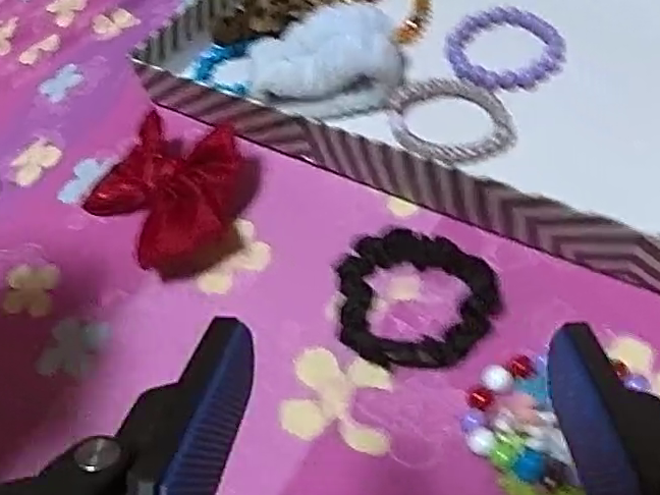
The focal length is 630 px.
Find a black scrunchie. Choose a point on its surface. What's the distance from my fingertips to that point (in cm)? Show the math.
Where the fingertips would meet: at (399, 343), depth ≈ 12.9 cm
Black scrunchie: at (397, 249), depth ≈ 25.3 cm
Ahead = object depth - fingertip depth = 25.3 - 12.9 = 12.4 cm
Right of the fingertips ≈ 0.0 cm
Down from the fingertips ≈ -0.5 cm
Straight-line distance = √(ahead² + right² + down²) = √(12.4² + 0.0² + (-0.5)²) = 12.4 cm
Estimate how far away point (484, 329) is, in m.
0.23
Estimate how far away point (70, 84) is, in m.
0.42
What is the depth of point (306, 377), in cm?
23.3
